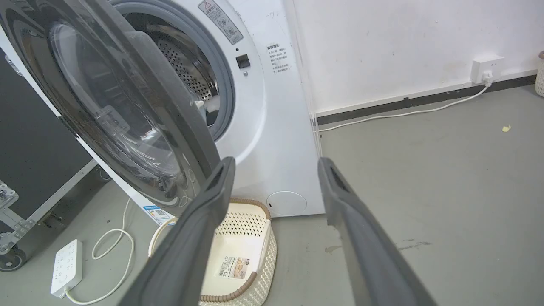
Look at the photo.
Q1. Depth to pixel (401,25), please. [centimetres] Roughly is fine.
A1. 75 cm

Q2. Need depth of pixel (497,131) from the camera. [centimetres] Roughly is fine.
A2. 70 cm

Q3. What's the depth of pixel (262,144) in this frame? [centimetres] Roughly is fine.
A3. 49 cm

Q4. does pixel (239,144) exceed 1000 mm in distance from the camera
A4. no

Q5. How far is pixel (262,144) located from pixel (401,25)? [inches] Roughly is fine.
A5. 29 in

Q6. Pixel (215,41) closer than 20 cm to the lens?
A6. no

